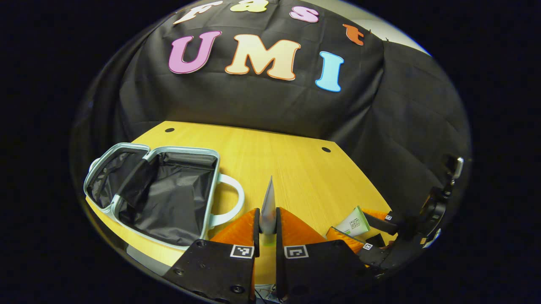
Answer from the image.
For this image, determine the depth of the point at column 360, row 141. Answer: 31.1 in
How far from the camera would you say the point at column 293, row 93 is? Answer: 24.2 in
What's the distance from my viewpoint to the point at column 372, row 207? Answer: 14.3 in
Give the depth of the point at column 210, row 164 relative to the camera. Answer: 14.1 in
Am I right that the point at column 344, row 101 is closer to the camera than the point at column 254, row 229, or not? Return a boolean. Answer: false
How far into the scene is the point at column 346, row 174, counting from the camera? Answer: 20.4 in
